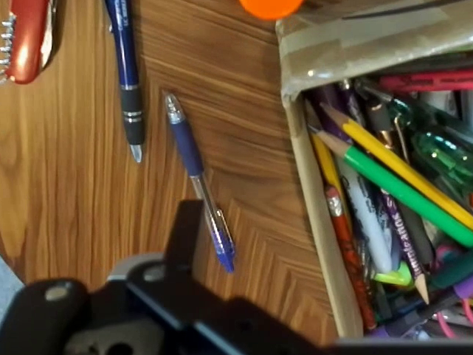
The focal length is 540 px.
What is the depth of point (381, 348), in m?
0.10
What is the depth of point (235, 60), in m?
0.32
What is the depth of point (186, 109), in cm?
33.7
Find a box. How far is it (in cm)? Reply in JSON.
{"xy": [385, 32], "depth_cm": 23.5}
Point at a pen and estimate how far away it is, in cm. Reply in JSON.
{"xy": [178, 123], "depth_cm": 33.2}
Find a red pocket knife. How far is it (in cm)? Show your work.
Location: (28, 25)
Opposite edges: (9, 0), (55, 7)
Size in the image = sqrt((55 - 9)**2 + (7 - 0)**2) = 47 px
True size ~ 2.4 cm
Distance from the camera = focal length * true size / size in the image = 540 * 2.4 / 47 = 27.6 cm
